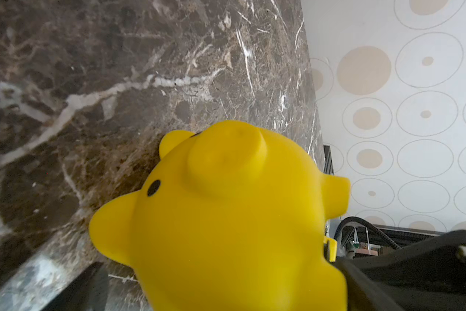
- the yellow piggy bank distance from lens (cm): 8.3
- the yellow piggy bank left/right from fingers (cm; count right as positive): -0.1
